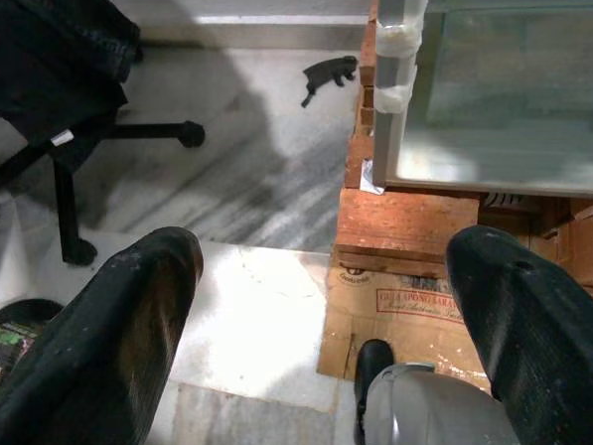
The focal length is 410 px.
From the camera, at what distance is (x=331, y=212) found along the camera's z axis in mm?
816

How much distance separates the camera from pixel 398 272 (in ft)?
2.405

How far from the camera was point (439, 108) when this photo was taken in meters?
0.527

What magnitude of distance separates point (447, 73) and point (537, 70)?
0.313 ft

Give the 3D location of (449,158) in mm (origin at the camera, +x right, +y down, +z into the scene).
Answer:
(210, -88, 556)

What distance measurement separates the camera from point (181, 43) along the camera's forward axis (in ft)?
3.240

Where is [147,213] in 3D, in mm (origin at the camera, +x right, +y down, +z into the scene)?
(-328, -20, 889)

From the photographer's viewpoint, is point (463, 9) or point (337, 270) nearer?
point (463, 9)

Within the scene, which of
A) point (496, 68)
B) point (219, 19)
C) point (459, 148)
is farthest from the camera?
point (219, 19)

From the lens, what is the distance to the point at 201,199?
0.878 m

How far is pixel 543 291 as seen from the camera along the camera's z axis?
65mm

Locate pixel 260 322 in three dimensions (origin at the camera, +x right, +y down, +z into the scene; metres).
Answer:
(-0.069, 0.191, 0.770)

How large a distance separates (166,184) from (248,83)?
29.8 cm

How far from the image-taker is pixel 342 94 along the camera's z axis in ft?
2.916

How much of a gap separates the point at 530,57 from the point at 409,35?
0.204 meters

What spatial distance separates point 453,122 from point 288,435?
0.580 meters

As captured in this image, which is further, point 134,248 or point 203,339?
point 203,339

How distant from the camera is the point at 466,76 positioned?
18.32 inches

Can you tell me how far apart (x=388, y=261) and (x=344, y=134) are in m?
0.326

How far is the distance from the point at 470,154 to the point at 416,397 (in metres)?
0.369

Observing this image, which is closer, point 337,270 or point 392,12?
point 392,12

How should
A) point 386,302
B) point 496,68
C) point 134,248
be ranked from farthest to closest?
point 386,302 → point 496,68 → point 134,248

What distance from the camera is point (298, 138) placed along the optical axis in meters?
0.879
